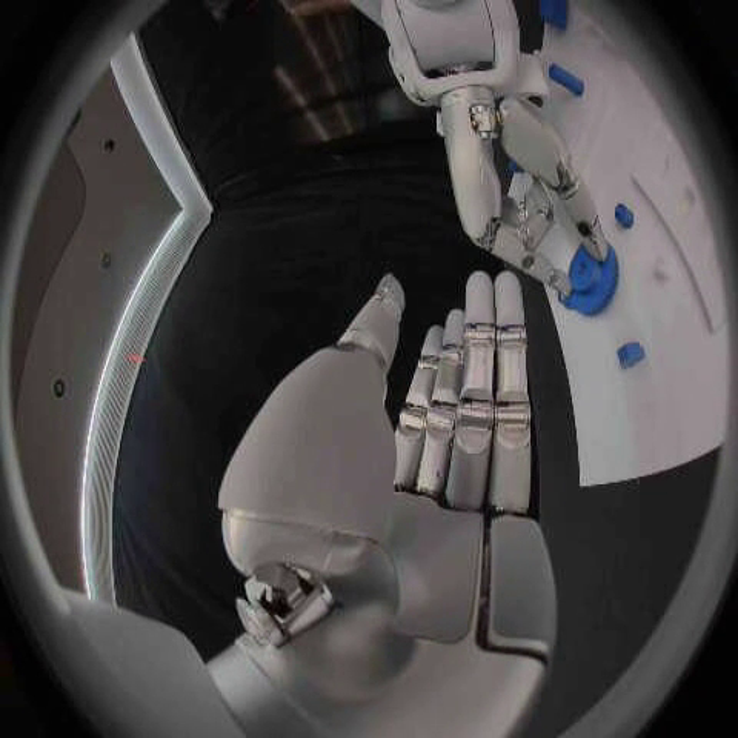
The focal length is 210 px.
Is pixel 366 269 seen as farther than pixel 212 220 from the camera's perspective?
No

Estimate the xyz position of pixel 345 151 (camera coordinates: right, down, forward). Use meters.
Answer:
(-0.182, -1.113, 1.038)

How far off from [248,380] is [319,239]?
0.60 metres

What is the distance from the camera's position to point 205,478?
53.6 cm

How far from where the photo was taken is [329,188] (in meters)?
1.05

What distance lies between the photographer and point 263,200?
1096 millimetres

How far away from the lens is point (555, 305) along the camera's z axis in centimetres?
19.8

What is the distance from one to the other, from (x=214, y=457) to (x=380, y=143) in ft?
5.02

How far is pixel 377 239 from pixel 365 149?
2.200 feet

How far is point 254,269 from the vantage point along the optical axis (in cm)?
87.6

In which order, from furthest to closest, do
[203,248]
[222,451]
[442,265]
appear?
1. [203,248]
2. [442,265]
3. [222,451]

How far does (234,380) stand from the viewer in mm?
683

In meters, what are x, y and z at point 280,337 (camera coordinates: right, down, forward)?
(-0.347, -0.099, 0.729)

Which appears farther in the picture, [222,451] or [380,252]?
[380,252]

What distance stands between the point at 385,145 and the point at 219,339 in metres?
1.26

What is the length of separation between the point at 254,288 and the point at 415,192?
0.92m

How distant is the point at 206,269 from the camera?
93.5 centimetres

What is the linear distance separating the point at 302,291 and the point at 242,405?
0.42 meters

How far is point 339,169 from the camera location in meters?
1.09

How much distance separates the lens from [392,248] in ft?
2.72

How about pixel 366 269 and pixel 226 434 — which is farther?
pixel 366 269

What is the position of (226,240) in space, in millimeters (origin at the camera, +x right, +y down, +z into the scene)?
(-909, -644, 1005)

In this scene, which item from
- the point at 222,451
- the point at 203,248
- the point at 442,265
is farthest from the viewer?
the point at 203,248
